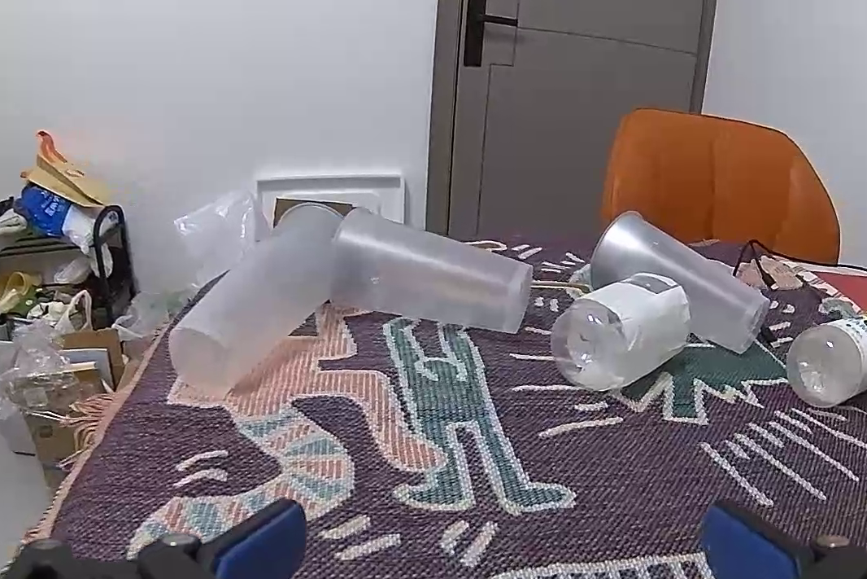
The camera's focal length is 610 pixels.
Prompt: how long is the grey-bottomed frosted cup at (399, 269)
Answer in a sentence.
Response: The length of the grey-bottomed frosted cup at (399, 269) is about 5.9 inches.

Prompt: Hey, how wide's the grey-bottomed frosted cup at (399, 269)? Answer in a sentence.
Response: The grey-bottomed frosted cup at (399, 269) has a width of 2.5 inches.

Prompt: Which has the larger depth value, the patterned cloth or the grey-bottomed frosted cup at (399, 269)? Answer in a sentence.
Response: Comparing how far the patterned cloth and the grey-bottomed frosted cup at (399, 269) are from the camera, the farther is the grey-bottomed frosted cup.

Prompt: Tell me how far it is between the grey-bottomed frosted cup at (399, 269) and the patterned cloth at (494, 512). Answer in a sentence.
Response: The Euclidean distance from the grey-bottomed frosted cup at (399, 269) to the patterned cloth at (494, 512) measures 8.7 inches.

